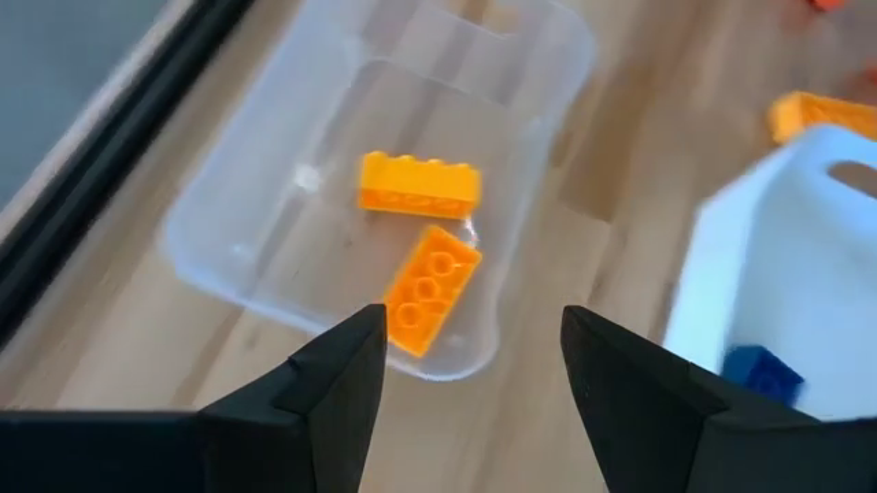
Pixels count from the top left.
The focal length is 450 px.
- Which way should I jog the tool to line it up with the yellow-orange block seen at <430, 189>, left or right?
a: left b: right
- a: left
- Estimate the straight-line distance from the gripper tips to the orange block seen at <433, 275>.
a: 20cm b: 30cm c: 13cm
- c: 13cm
- up/down in my cam frame to face the blue block seen at <754, 369>
a: down b: up
- a: down
- Which way is the blue block seen at <754, 369> from the fingertips, left or right, and how far?
a: right: 17cm b: left: 17cm
- a: right: 17cm
- Range to the yellow-orange block seen at <430, 189>?
a: 24cm b: 17cm c: 9cm d: 12cm
- a: 24cm
- Estimate the camera's range to the blue block seen at <754, 369>.
a: 51cm b: 25cm c: 17cm d: 36cm
- b: 25cm
